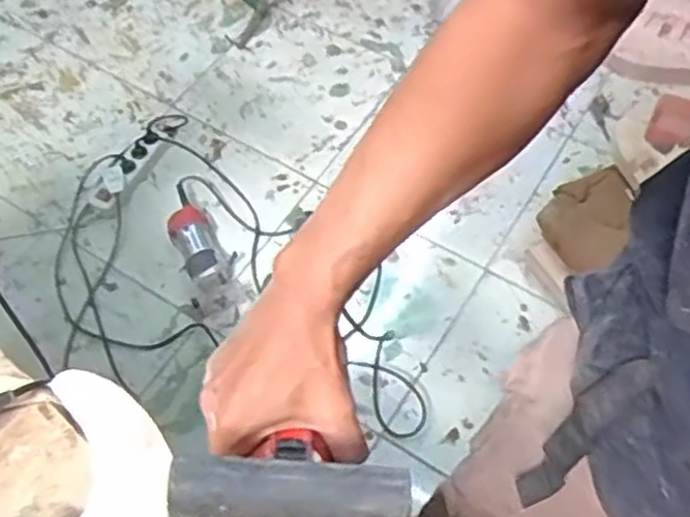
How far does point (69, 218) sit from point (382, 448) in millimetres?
774

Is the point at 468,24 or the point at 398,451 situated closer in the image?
the point at 468,24

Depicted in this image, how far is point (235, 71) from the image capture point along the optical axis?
172.5 cm

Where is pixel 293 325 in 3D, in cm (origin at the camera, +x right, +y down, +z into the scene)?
(-3.2, 4.1, 46.0)

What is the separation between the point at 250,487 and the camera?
376 millimetres

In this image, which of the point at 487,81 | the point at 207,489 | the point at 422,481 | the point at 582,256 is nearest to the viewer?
the point at 207,489

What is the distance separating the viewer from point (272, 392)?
45.1cm

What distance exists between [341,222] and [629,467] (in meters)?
0.219

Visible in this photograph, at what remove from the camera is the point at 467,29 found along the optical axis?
43.4 centimetres

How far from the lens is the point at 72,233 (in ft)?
4.887

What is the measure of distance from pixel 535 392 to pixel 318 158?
1021mm

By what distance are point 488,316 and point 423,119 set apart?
40.87 inches

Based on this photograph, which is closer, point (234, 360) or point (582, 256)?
point (234, 360)

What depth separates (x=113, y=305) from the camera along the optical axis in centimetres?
139.6

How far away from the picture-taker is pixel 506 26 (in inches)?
16.54

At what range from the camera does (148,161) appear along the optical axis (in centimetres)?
152.8

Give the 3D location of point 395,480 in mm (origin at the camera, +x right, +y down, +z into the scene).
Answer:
(25, 111, 379)

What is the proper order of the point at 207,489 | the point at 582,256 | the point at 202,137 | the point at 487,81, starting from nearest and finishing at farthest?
the point at 207,489, the point at 487,81, the point at 582,256, the point at 202,137

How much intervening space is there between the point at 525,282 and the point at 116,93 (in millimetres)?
971

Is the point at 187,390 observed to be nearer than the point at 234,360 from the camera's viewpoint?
No

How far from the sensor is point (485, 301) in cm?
145.6

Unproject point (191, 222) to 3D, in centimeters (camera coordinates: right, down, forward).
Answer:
(-29.4, -6.9, 143.2)

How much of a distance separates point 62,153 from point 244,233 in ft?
1.421
